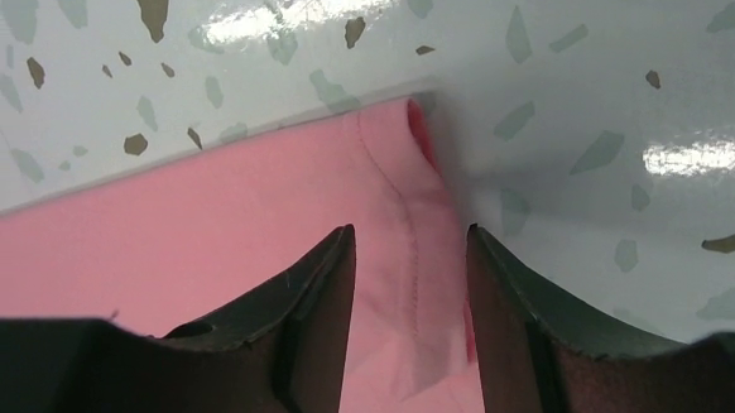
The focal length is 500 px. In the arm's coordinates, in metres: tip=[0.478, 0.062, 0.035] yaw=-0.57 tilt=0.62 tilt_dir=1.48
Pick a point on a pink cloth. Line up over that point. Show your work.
Pink cloth: at (155, 246)
Where the gripper would land: (430, 210)
Offset right in the picture: about -0.128 m
Offset up in the picture: about -0.036 m
Picture right, in the arm's axes = (cos(yaw), sin(yaw)) = (cos(-0.57), sin(-0.57)) = (0.842, -0.540)
Picture up, in the arm's axes = (-sin(yaw), cos(yaw)) = (0.540, 0.842)
Move = offset right * picture right + offset up * picture up = -0.128 * (0.842, -0.540) + (-0.036) * (0.540, 0.842) = (-0.127, 0.039) m
Goal = tip + move = (0.478, 0.062) + (-0.127, 0.039) = (0.351, 0.101) m
Length of the move = sqrt((-0.127)^2 + 0.039^2) = 0.133 m
Lined up before the move (within 0.02 m)? 0.133 >= 0.02, so no
